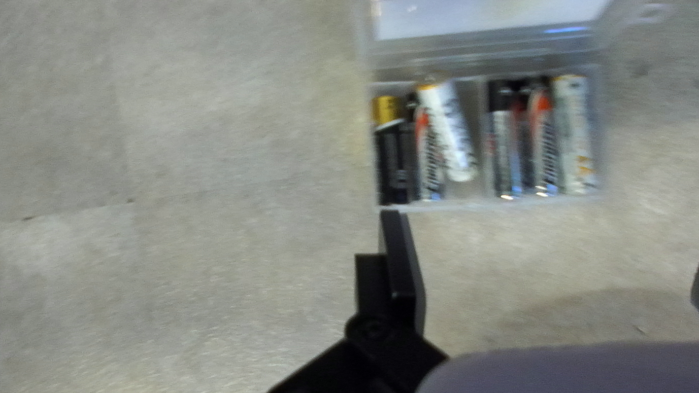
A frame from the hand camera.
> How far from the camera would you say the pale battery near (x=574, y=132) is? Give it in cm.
~21.9 centimeters
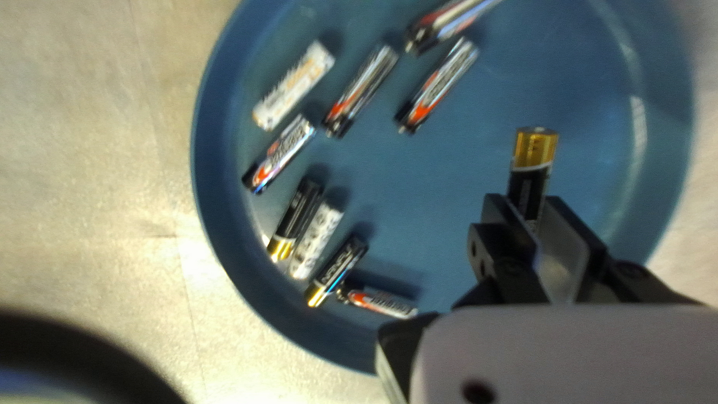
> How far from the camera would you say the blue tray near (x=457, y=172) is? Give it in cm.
~22.4 centimeters
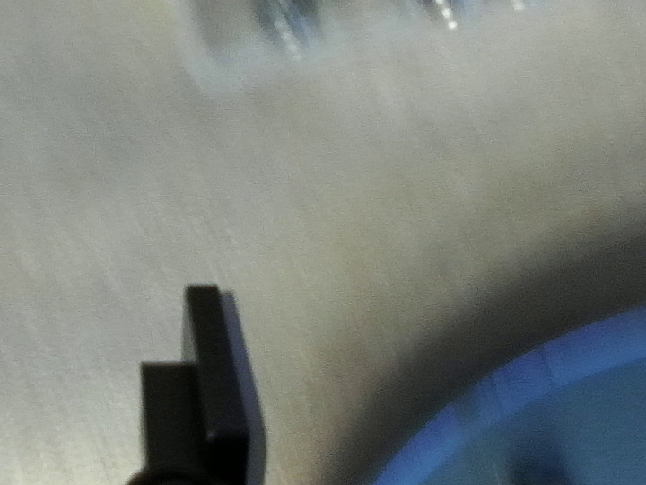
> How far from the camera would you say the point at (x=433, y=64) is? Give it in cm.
~24.6 centimeters
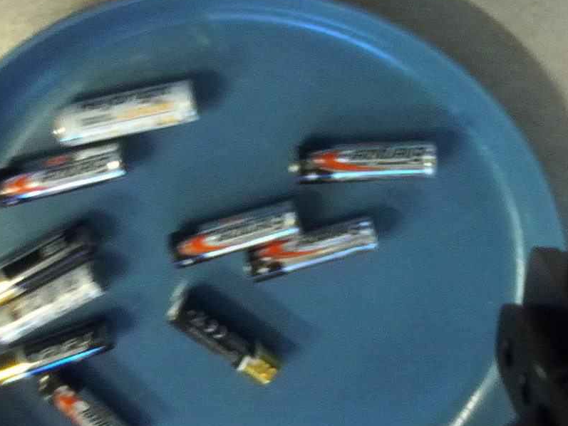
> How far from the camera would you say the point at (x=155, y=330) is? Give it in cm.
~31.0 centimeters
